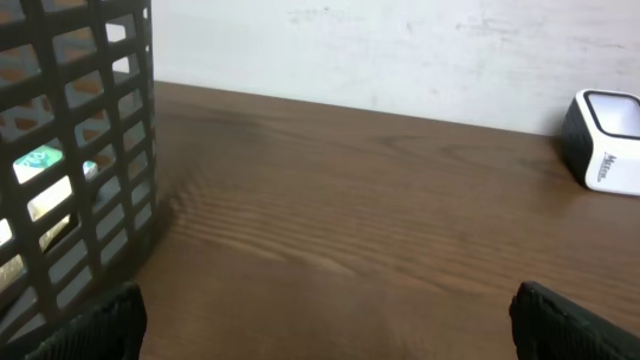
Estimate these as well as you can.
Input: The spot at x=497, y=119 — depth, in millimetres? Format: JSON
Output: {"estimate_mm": 574}
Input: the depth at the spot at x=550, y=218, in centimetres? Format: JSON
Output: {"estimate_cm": 40.0}
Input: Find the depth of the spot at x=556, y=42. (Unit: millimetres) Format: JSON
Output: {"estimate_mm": 502}
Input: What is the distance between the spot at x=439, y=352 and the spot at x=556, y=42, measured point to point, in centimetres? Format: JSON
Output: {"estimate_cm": 45.1}
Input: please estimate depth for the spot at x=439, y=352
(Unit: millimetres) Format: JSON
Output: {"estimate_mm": 267}
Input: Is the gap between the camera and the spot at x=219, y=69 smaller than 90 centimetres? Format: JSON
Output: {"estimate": true}
